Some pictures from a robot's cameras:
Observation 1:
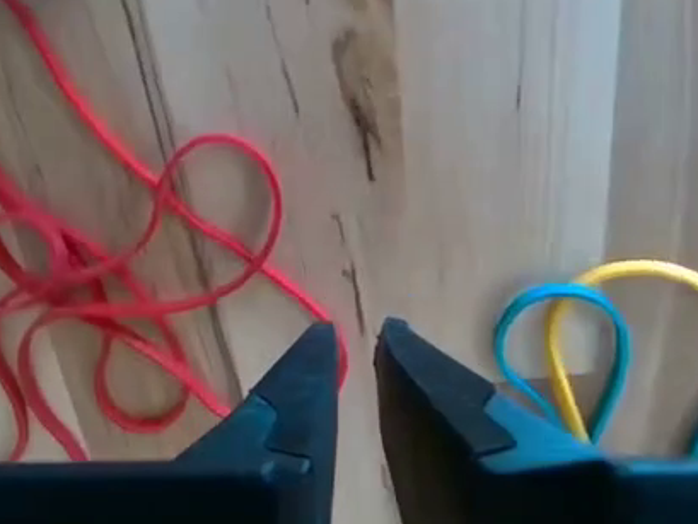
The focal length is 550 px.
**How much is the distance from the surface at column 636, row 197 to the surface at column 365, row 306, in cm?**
6.2 centimetres

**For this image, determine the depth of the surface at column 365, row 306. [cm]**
12.8 centimetres

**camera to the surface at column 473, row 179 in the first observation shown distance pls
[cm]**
11.8 centimetres

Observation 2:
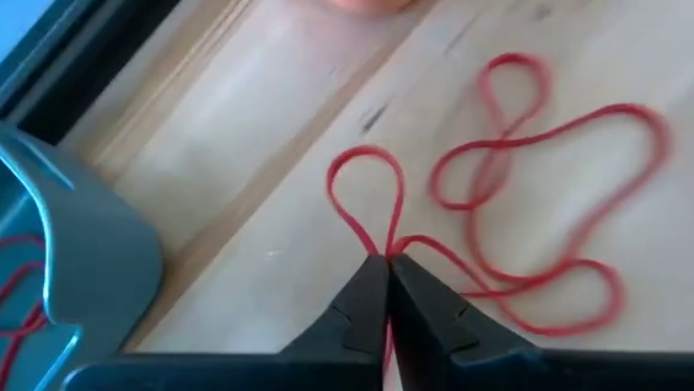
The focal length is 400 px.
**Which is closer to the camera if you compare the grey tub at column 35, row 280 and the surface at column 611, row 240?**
The surface at column 611, row 240

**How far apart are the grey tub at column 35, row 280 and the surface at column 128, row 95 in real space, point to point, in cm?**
8.8 centimetres

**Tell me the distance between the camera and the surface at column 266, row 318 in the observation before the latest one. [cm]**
12.7 centimetres

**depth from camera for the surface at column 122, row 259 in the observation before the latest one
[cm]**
12.0 centimetres

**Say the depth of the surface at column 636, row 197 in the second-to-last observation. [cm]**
12.2 centimetres

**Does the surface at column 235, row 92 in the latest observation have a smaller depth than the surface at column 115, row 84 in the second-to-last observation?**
No

